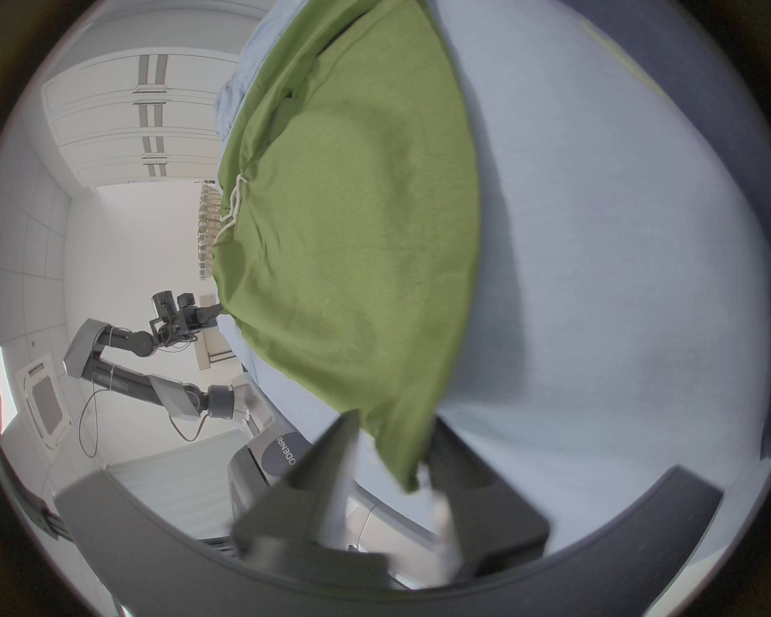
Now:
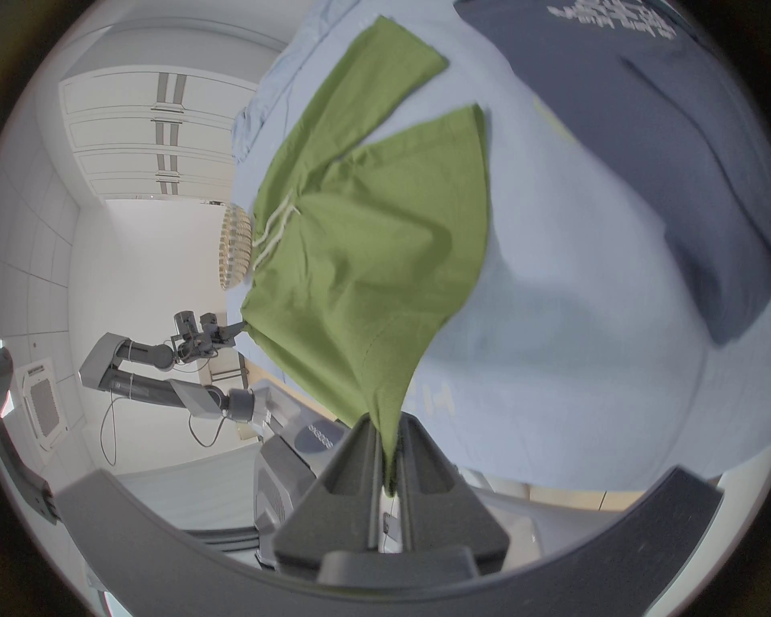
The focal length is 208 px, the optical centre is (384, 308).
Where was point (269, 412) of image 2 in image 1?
[248, 411]
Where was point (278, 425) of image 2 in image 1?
[255, 429]
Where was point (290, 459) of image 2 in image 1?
[256, 478]
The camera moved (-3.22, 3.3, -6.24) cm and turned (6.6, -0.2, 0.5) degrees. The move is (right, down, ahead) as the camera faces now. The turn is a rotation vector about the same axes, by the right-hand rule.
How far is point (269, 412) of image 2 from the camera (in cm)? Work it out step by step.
Same point in image 1: (248, 411)
Lens distortion: too large to triangulate
Depth ≈ 42.6 cm
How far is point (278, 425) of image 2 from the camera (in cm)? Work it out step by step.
Same point in image 1: (255, 429)
Lens distortion: too large to triangulate
Depth ≈ 37.4 cm
